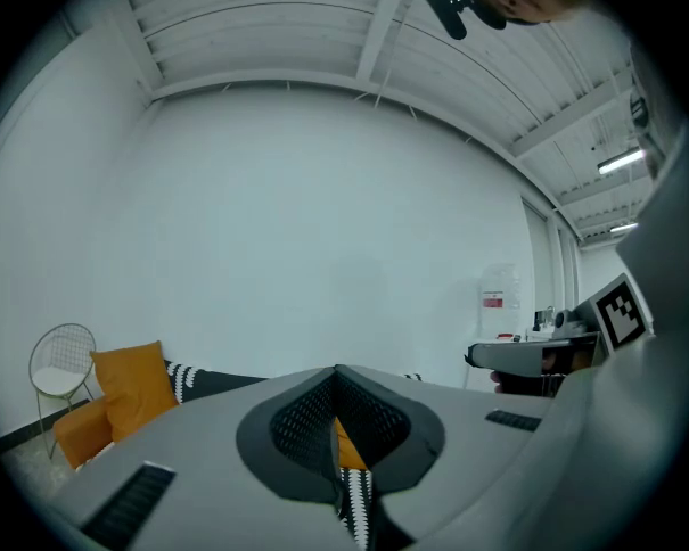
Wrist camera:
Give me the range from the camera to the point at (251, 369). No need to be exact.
Roughly 74 centimeters.
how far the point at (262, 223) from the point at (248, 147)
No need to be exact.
It's about 58 centimeters.
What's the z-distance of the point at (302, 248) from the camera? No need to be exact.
88 centimeters, roughly.
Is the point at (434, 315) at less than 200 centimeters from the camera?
yes
